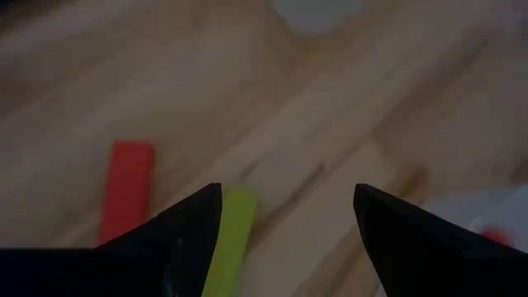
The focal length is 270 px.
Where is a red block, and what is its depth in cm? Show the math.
Pixel: (124, 191)
Edges: (106, 191), (149, 196)
Size in the image = sqrt((149 - 106)**2 + (196 - 191)**2) = 43 px
Real size ~ 2.8 cm
Depth = focal length * real size / size in the image = 270 * 2.8 / 43 = 17.6 cm
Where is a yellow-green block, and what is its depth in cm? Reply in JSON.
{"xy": [228, 239], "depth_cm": 19.6}
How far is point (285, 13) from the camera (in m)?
0.246
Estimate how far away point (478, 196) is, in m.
0.258
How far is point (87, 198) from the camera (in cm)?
18.6
